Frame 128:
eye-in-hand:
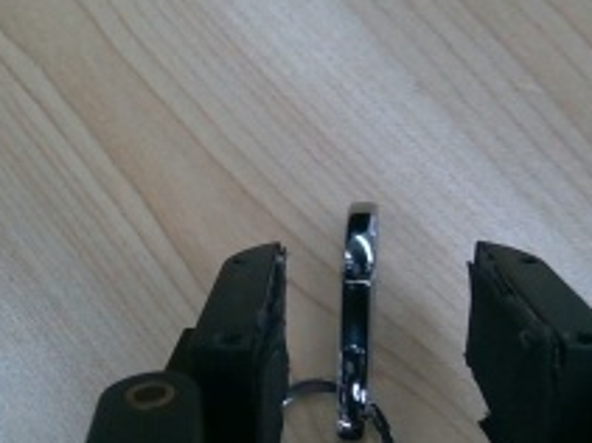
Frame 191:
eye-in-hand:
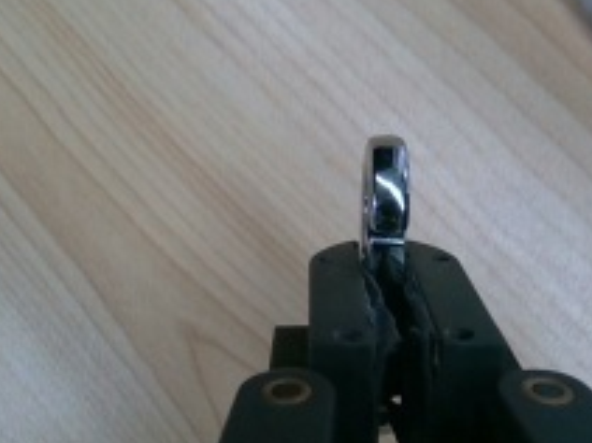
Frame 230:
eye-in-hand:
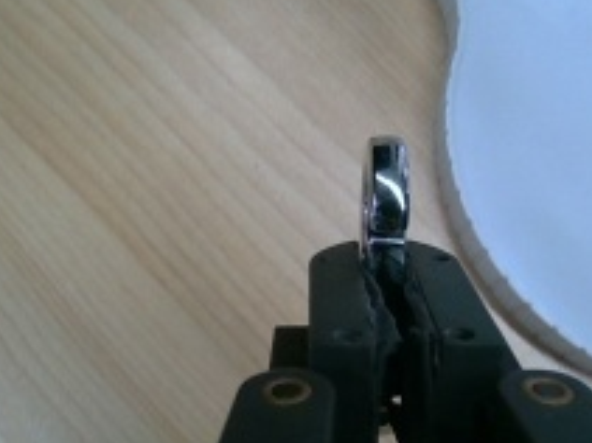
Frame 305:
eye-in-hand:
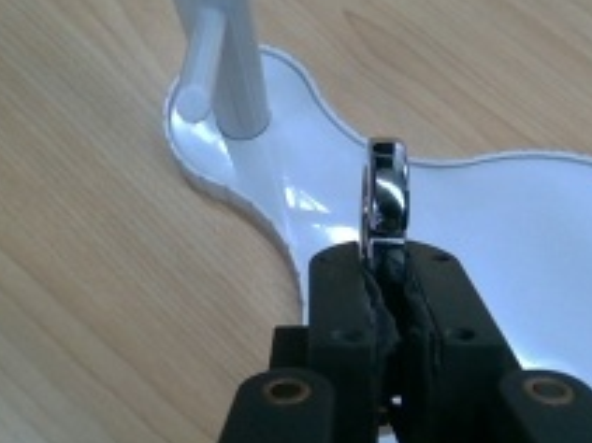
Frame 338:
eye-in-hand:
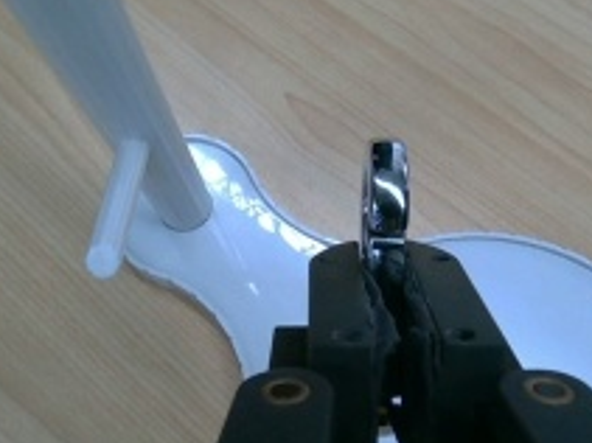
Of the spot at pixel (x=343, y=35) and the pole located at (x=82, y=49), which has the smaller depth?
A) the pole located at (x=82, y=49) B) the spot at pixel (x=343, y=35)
A)

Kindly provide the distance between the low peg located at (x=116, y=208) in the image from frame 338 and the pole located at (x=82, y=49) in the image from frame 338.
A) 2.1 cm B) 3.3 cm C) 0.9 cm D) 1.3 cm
B)

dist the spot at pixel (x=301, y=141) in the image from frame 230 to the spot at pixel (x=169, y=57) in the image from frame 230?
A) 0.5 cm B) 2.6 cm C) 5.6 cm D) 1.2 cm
C)

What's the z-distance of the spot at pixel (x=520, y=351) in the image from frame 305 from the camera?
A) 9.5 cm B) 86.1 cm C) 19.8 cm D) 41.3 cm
C)

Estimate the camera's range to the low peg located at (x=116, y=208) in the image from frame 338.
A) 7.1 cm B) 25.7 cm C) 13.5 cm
C)

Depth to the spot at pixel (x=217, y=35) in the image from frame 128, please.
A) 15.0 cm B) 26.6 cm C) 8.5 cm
A)

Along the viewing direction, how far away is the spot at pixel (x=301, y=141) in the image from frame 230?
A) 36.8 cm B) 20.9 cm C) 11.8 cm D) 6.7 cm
B)

